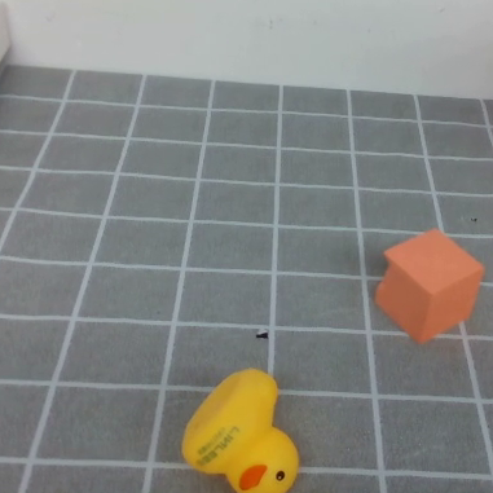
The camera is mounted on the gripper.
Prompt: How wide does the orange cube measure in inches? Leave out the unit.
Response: 2.2

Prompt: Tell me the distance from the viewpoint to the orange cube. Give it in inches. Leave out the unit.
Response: 14.8

